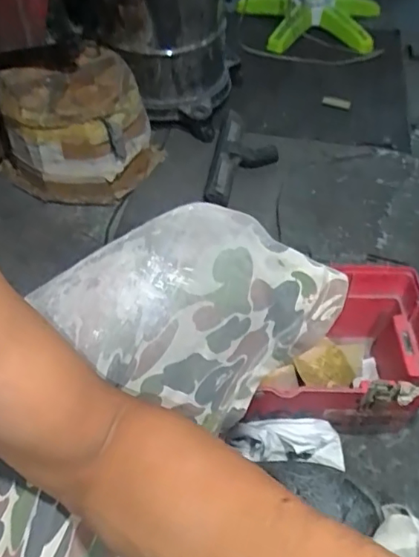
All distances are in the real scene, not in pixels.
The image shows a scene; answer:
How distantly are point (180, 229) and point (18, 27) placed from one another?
3.222 feet

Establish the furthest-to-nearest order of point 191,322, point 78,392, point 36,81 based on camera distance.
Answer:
point 36,81, point 191,322, point 78,392

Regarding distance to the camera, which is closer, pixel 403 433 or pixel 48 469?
pixel 48 469

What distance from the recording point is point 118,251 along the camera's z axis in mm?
362

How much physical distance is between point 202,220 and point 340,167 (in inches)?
34.95

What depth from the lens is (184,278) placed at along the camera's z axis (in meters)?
0.331

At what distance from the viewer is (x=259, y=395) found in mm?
665

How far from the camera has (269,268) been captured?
349mm

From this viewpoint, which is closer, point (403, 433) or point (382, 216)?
point (403, 433)

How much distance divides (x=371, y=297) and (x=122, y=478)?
0.608 m

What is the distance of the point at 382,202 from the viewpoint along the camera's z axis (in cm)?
111.7

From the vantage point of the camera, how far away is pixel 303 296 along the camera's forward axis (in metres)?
0.356

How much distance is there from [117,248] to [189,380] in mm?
103

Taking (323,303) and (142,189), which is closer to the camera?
(323,303)

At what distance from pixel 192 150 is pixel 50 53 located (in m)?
0.370

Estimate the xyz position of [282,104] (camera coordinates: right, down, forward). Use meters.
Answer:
(0.193, -0.460, 1.376)

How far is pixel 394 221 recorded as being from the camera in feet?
3.619

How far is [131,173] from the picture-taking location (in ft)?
3.826

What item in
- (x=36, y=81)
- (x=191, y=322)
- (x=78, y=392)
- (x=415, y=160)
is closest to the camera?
(x=78, y=392)

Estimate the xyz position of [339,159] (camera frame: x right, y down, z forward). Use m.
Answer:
(0.292, -0.270, 1.179)

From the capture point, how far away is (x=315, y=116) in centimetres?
136.4

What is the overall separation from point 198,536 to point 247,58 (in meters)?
1.507

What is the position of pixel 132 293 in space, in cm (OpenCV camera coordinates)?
(-4.9, 0.9, 34.0)
